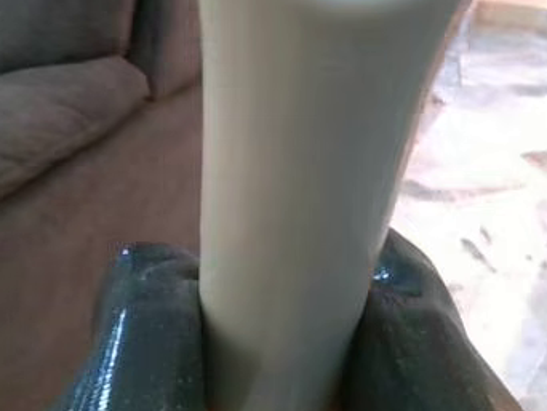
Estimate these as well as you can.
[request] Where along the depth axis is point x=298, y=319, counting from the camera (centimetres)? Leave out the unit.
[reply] 7.4
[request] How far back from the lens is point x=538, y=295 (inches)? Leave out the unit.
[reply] 50.6
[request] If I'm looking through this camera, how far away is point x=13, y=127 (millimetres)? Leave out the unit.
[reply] 745
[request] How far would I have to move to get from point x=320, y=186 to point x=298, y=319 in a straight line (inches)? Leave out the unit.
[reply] 0.7
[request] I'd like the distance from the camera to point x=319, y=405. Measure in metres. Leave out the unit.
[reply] 0.085
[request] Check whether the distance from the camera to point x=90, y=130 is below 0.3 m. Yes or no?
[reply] no
